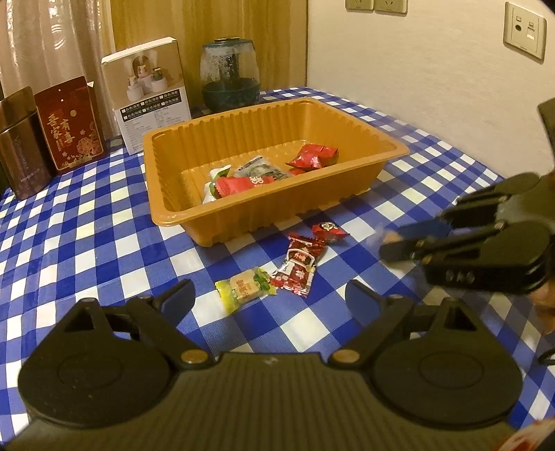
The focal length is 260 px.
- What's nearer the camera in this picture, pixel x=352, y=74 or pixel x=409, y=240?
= pixel x=409, y=240
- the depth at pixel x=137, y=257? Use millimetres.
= 233
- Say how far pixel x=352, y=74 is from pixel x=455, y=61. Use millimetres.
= 273
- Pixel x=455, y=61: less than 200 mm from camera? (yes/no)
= no
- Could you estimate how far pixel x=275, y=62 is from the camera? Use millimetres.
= 601
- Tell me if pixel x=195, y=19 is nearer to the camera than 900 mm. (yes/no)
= yes
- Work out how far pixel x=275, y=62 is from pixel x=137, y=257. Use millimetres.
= 604
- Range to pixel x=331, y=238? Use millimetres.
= 223
